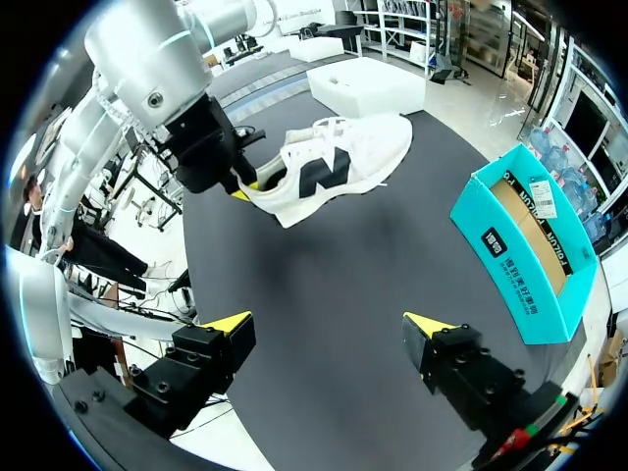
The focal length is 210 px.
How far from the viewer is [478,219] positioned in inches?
13.46

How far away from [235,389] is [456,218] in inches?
25.96

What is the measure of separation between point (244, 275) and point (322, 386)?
12.26 inches

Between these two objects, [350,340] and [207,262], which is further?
[207,262]

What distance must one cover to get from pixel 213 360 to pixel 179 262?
1923mm

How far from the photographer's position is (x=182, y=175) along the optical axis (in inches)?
6.75

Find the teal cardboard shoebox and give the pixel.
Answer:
(534, 240)

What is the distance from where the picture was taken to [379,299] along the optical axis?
0.396 meters

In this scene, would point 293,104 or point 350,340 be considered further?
point 293,104

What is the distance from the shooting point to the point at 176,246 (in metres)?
1.565

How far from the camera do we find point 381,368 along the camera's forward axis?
339 millimetres

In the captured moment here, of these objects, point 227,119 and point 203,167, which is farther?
point 227,119

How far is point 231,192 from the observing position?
0.297 metres

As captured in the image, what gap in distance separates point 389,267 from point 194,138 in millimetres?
407

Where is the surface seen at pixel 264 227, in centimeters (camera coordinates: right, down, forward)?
(-16.6, -3.7, 51.4)

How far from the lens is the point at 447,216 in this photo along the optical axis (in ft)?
1.446

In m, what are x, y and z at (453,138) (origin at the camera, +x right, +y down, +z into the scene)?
(0.423, -0.347, 0.540)

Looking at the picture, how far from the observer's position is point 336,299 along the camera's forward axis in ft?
1.352
